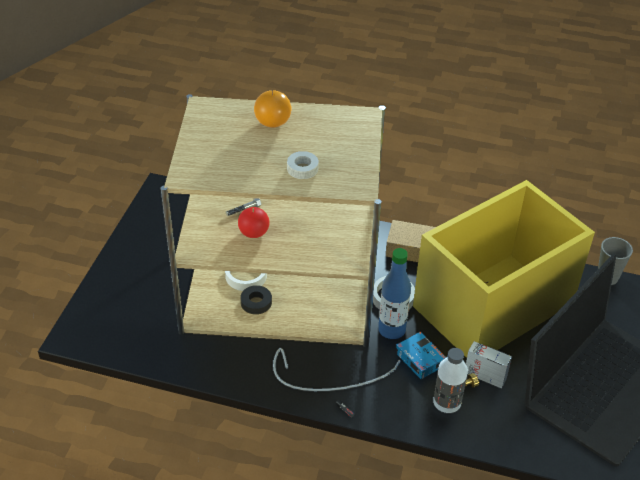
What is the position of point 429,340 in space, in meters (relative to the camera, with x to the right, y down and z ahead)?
(0.235, 0.215, 2.132)

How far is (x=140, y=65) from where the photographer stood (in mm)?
4031

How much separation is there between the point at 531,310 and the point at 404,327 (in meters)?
0.27

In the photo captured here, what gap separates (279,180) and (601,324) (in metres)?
0.80

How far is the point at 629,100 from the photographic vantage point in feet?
12.88

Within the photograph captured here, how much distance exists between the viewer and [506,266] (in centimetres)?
229.0

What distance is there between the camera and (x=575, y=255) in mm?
2073

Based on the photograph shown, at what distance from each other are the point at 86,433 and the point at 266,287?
880mm

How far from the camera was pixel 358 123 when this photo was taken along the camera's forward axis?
1993 millimetres

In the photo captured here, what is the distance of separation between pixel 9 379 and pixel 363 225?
53.63 inches

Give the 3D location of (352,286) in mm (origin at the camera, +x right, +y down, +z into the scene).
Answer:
(73, 104, 2224)

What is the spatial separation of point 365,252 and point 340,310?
207mm

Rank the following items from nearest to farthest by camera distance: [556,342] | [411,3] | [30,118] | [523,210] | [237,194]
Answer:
[237,194] < [556,342] < [523,210] < [30,118] < [411,3]

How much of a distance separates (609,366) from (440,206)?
145.2 centimetres

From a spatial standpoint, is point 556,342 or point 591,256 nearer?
point 556,342

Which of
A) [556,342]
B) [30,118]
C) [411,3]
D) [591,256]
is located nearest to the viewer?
[556,342]

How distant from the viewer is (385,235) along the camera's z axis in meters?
2.36

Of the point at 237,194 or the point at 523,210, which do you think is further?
the point at 523,210

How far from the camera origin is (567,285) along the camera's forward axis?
213.9 centimetres

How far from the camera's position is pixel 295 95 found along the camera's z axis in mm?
3907

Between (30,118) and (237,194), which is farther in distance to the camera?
(30,118)

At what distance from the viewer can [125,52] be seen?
4.09 m

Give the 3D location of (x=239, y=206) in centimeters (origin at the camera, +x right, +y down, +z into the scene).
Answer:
(-16.9, -7.0, 208.6)
